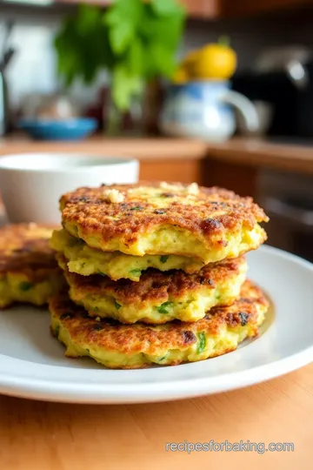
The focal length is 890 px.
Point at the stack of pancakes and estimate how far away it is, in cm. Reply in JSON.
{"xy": [156, 273], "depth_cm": 37.9}
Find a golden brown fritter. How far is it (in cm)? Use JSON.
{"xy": [157, 337], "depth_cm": 36.5}
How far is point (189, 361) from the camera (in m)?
0.364
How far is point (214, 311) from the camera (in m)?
0.380
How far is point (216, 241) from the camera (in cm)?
36.7
